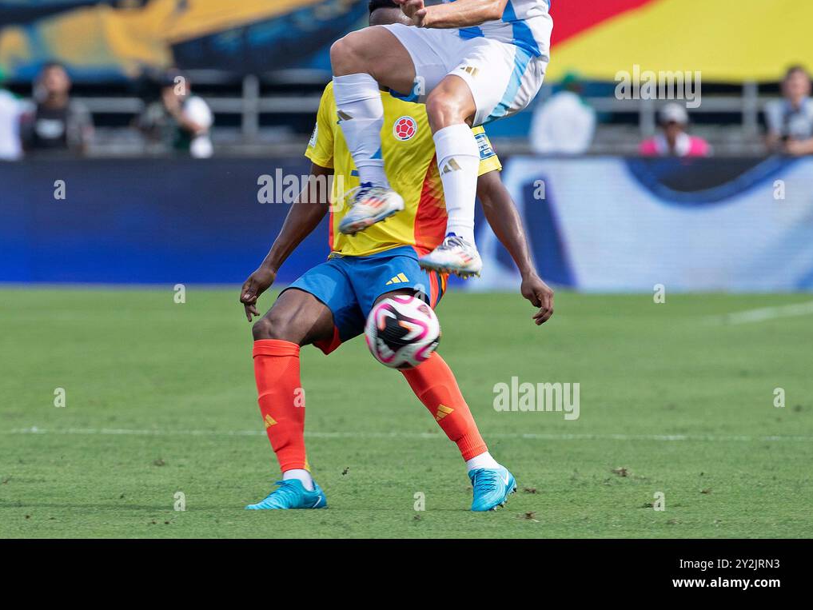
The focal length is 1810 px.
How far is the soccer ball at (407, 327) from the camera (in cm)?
687.1
